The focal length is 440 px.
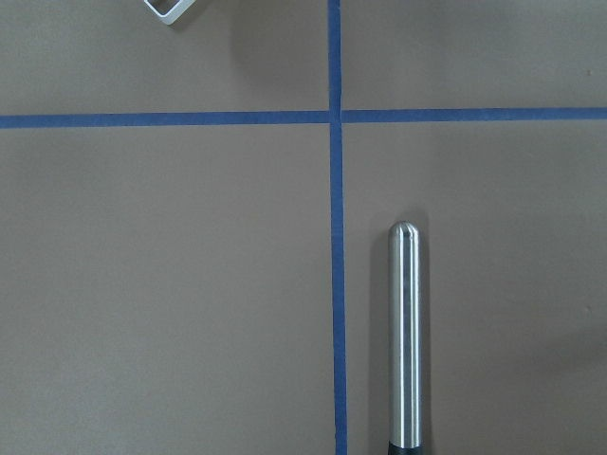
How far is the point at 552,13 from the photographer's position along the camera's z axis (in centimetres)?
35.0

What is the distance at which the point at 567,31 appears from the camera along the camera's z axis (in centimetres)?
35.1

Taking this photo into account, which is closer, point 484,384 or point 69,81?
point 69,81

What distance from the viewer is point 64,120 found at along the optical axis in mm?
342

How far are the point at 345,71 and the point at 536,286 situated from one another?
23.2 centimetres

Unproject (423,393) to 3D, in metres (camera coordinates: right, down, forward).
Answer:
(0.098, 0.134, 0.361)

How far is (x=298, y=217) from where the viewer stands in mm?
351

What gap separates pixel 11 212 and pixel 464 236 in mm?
358

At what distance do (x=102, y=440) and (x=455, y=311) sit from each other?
303 millimetres

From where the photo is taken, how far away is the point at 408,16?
0.347 m

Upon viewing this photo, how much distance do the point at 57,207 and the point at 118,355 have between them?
127 millimetres

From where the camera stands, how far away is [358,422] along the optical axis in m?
0.360

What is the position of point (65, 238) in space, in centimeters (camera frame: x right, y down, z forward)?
(-18.7, 0.6, 34.6)

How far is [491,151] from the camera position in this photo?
0.354 m

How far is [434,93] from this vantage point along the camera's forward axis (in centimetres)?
35.0

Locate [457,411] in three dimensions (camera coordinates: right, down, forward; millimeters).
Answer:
(126, 150, 363)

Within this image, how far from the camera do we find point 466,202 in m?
0.355

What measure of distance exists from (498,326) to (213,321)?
0.231 m

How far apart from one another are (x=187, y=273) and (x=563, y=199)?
0.309 meters
